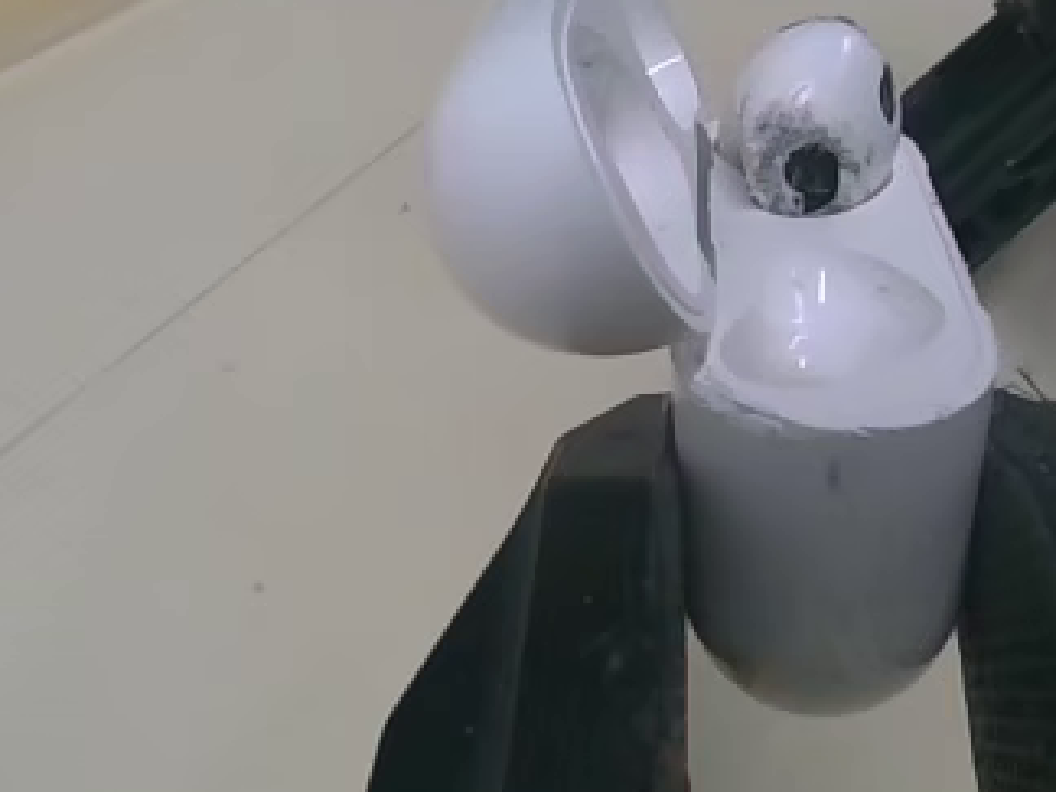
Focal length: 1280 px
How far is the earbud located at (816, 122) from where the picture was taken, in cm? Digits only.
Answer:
8.5
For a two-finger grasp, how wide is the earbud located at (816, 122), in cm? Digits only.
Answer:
1.1
